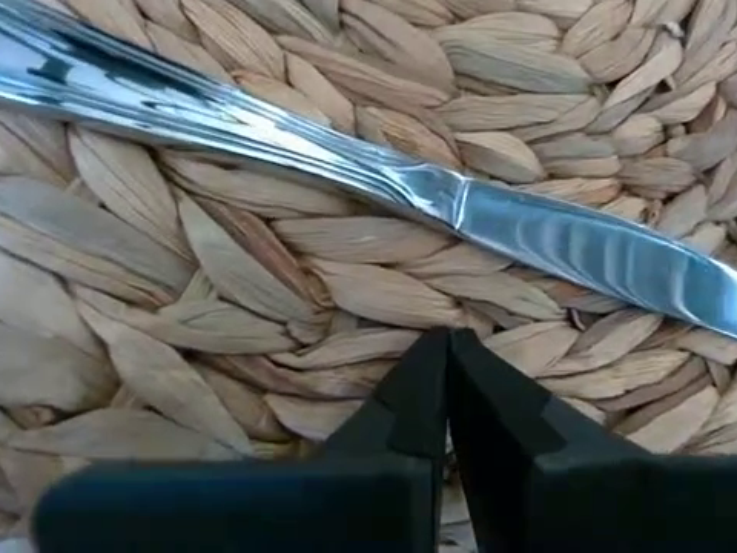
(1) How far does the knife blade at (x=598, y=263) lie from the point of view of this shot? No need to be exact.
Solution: Approx. 10 centimetres
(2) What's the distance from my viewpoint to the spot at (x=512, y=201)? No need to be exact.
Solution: Approx. 10 centimetres
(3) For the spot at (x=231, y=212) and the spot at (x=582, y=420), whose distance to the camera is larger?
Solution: The spot at (x=231, y=212)
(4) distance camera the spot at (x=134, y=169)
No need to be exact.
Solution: Approx. 9 centimetres
